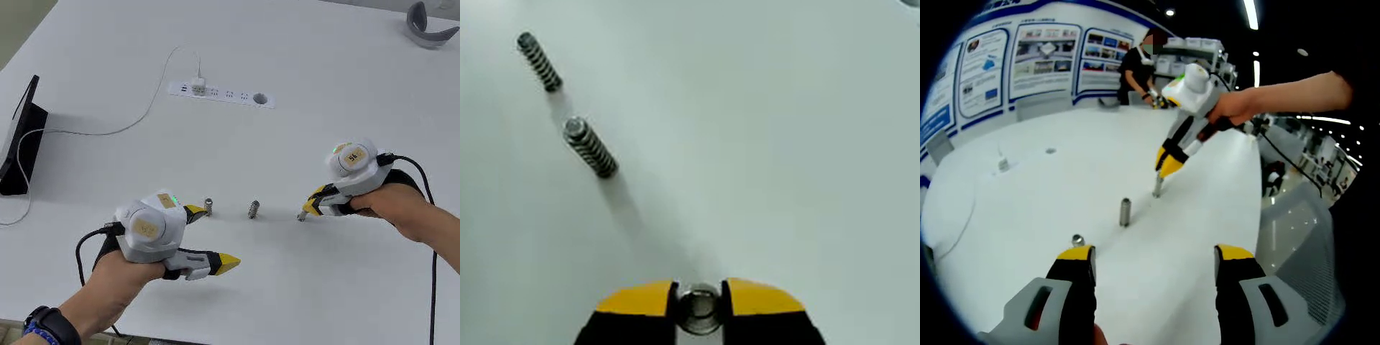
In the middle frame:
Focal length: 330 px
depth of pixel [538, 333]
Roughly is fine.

Roughly 17 centimeters.

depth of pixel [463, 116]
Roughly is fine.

Roughly 24 centimeters.

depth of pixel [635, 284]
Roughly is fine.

Roughly 18 centimeters.

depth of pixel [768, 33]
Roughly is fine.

Roughly 25 centimeters.

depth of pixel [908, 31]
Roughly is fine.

Roughly 24 centimeters.

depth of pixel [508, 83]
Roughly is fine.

Roughly 25 centimeters.

